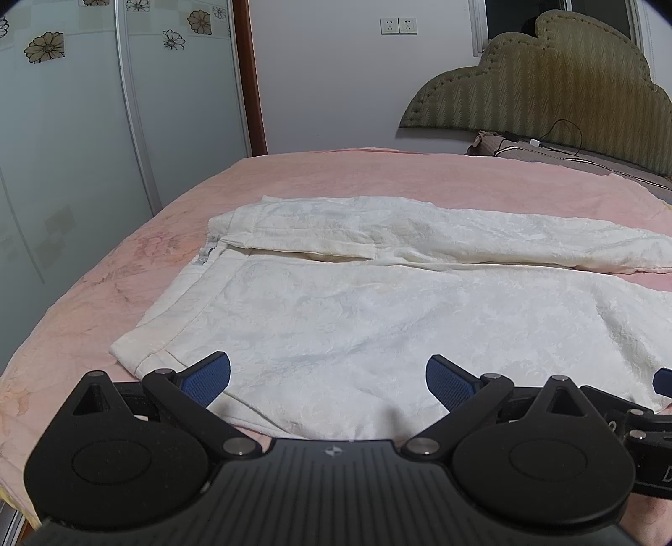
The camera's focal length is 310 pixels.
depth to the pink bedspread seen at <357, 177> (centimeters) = 60.6
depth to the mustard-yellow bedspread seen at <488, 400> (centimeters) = Not in the image
